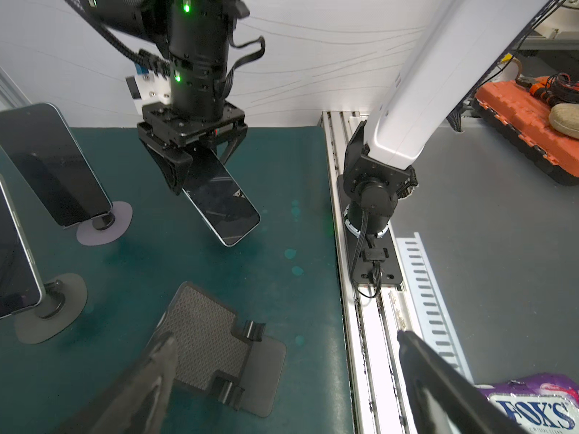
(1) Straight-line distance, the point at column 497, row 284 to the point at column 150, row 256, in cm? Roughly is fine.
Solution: around 50 cm
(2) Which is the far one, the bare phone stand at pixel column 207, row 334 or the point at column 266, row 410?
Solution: the point at column 266, row 410
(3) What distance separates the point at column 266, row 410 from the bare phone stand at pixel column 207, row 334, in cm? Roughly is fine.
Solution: around 11 cm
